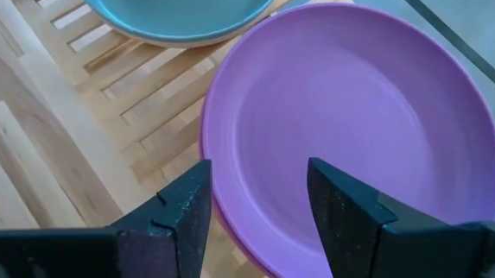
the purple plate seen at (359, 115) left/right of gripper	Right.
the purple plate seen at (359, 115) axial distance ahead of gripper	10 centimeters.
